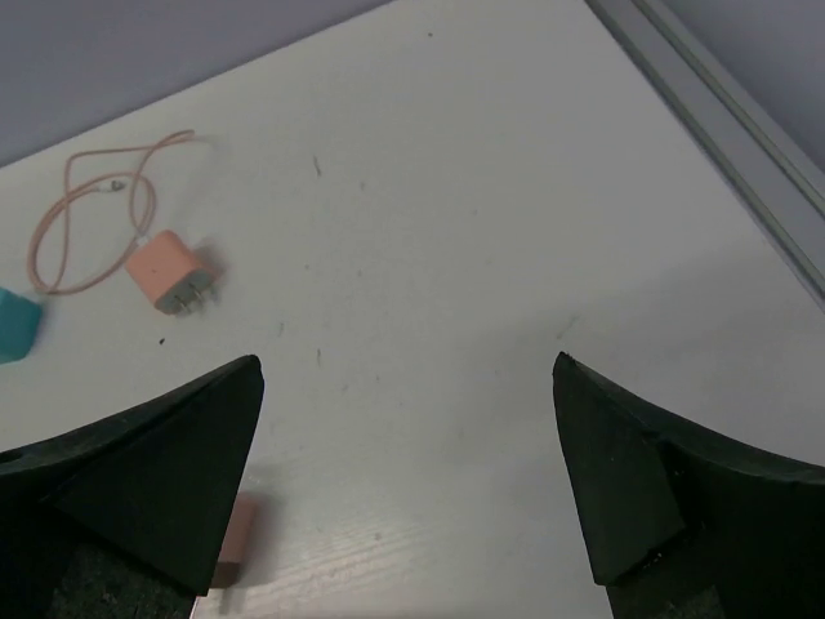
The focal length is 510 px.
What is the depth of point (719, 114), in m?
0.342
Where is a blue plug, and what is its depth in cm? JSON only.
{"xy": [21, 315], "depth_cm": 38.1}
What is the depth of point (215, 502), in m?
0.118
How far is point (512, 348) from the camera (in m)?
0.291
